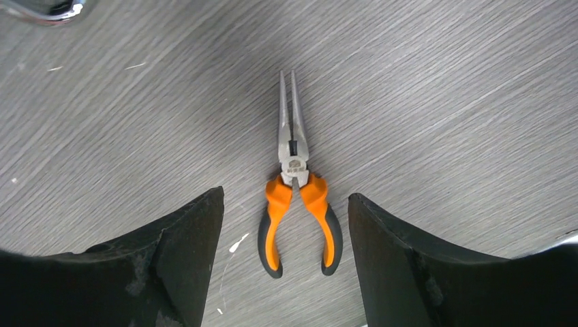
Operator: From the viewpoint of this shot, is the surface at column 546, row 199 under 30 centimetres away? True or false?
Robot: true
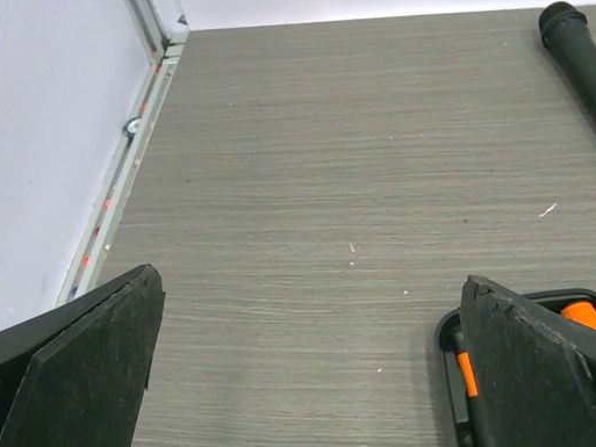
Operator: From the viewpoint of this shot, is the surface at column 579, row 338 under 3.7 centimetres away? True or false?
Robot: false
